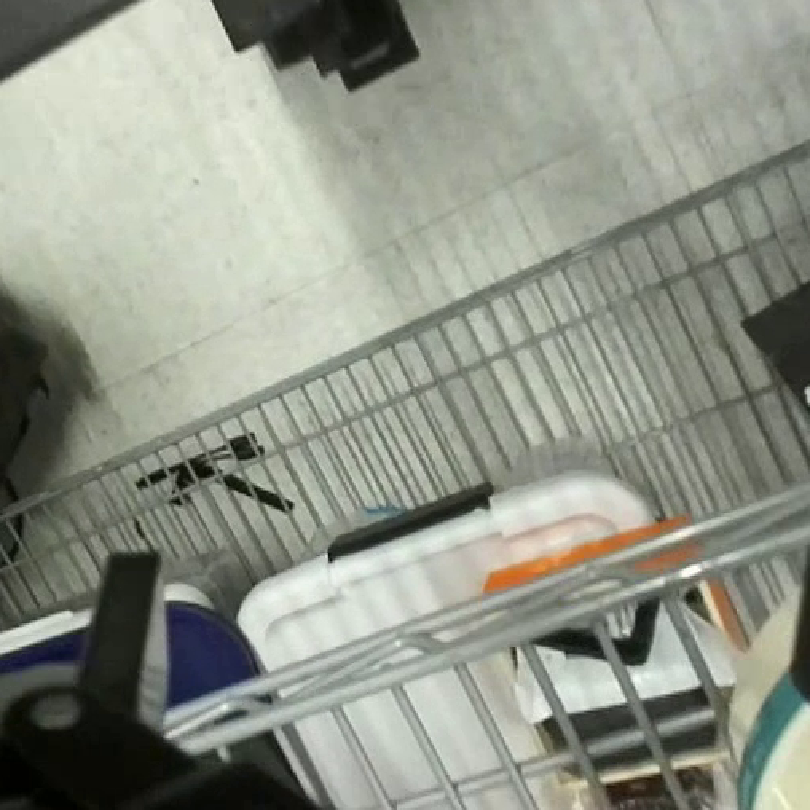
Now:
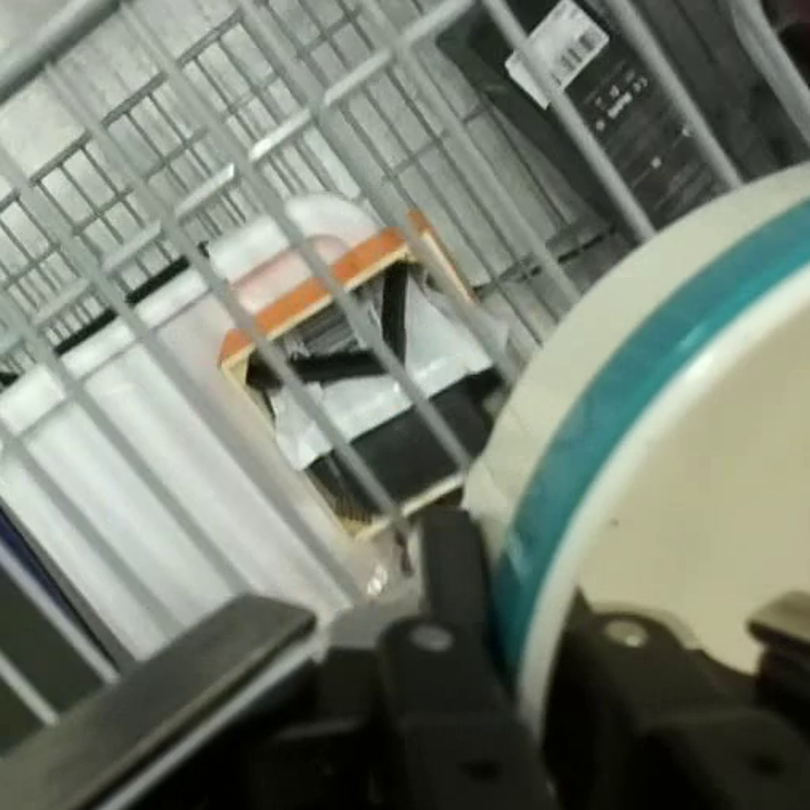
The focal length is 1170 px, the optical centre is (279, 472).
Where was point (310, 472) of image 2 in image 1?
[534, 724]
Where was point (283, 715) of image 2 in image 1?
on the gripper
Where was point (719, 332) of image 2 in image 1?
moved
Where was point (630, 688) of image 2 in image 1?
on the gripper
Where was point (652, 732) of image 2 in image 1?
on the gripper
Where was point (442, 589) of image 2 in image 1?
on the gripper
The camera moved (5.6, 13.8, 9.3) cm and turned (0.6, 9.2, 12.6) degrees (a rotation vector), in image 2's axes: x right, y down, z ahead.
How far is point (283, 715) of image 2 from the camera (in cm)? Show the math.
Same point in image 1: it moves with the camera, so can't triangulate
Depth by eye ≈ 11.6 cm
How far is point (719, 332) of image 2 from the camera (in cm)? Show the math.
Same point in image 1: it moved, so can't triangulate
Depth by eye ≈ 12.9 cm
